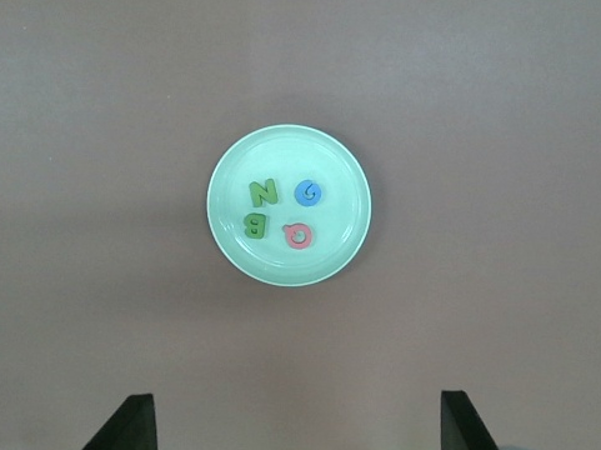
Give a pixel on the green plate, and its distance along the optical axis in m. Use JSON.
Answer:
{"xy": [289, 155], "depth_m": 0.593}

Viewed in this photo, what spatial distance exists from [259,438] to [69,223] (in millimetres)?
387

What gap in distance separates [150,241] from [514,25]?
20.33 inches

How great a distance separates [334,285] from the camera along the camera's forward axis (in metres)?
0.63

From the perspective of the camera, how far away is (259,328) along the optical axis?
0.65 meters

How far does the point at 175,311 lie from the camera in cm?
65.2

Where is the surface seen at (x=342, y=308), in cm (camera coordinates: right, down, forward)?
(5.6, 10.9, 63.2)

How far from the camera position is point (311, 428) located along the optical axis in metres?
0.67

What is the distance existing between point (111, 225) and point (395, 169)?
368mm

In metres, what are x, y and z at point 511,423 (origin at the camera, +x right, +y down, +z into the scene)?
(0.291, 0.273, 0.645)

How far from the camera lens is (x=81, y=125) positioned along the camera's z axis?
61.1cm

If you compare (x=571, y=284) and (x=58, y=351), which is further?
(x=58, y=351)

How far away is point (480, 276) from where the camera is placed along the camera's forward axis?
0.61 metres

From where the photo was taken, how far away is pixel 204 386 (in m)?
0.67

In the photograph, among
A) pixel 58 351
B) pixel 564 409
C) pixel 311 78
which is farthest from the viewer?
pixel 58 351

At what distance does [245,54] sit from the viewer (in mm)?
578

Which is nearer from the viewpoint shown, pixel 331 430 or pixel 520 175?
pixel 520 175

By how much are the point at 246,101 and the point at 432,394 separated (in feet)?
1.49
